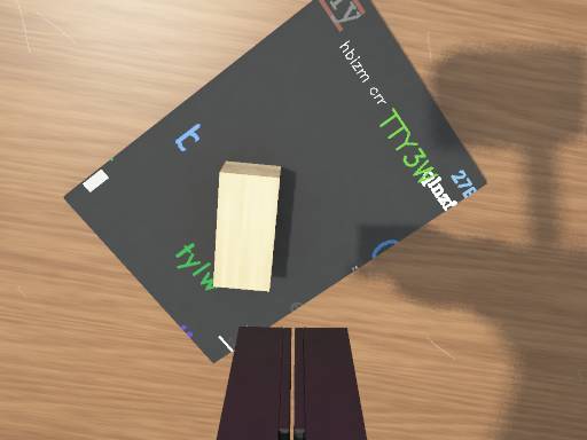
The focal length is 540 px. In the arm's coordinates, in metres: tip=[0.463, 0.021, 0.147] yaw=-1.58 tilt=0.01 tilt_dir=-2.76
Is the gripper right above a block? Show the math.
Block: at (245, 225)
Where the gripper would land: (294, 204)
Offset right in the image ≈ -0.022 m
Offset up in the image ≈ -0.002 m
Image right, in the arm's axes = (cos(yaw), sin(yaw)) = (cos(-1.58), sin(-1.58)) = (-0.009, -1.000)
Image up, in the arm's axes = (-sin(yaw), cos(yaw)) = (1.000, -0.009)
Move = offset right × image right + offset up × image up = -0.022 × (-0.009, -1.000) + (-0.002) × (1.000, -0.009) = (-0.002, 0.022) m
Goal = tip + move = (0.463, 0.021) + (-0.002, 0.022) = (0.461, 0.043) m
Distance to move = √((-0.002)² + 0.022²) = 0.022 m
Lined up (within 0.02 m)? 0.022 ≥ 0.02, so no
